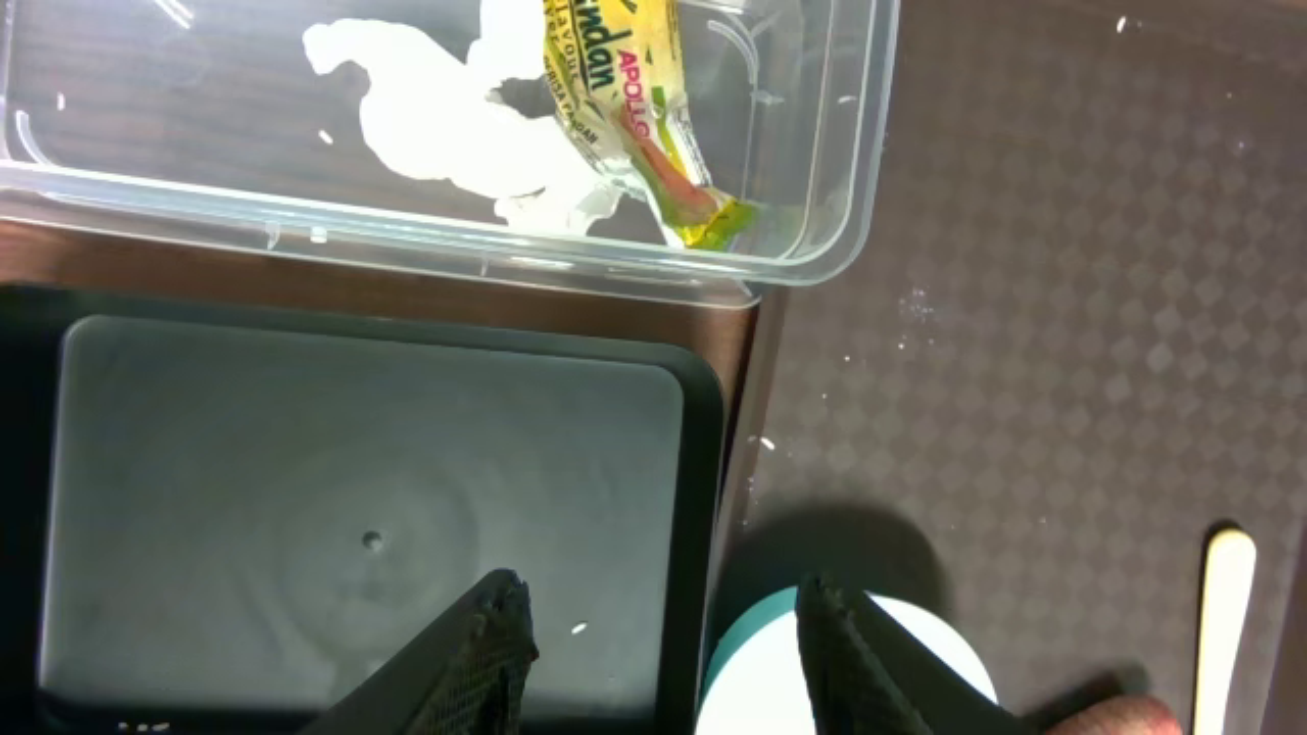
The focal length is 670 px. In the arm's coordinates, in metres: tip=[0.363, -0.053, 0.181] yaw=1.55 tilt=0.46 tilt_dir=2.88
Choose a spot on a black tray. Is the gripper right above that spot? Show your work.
Black tray: at (37, 309)
Going straight down, the gripper lands at: (603, 442)
Offset right in the image ≈ -0.206 m
Offset up in the image ≈ 0.051 m
Image right, in the arm's axes = (cos(yaw), sin(yaw)) = (cos(1.55), sin(1.55)) = (0.021, 1.000)
Image up, in the arm's axes = (-sin(yaw), cos(yaw)) = (-1.000, 0.021)
Move = offset right * image right + offset up * image up = -0.206 * (0.021, 1.000) + 0.051 * (-1.000, 0.021) = (-0.055, -0.205) m
New position = tip + move = (0.363, -0.053) + (-0.055, -0.205) = (0.308, -0.258) m
Length of the move = sqrt((-0.055)^2 + (-0.205)^2) = 0.212 m
Lined up (within 0.02 m)? 0.212 >= 0.02, so no
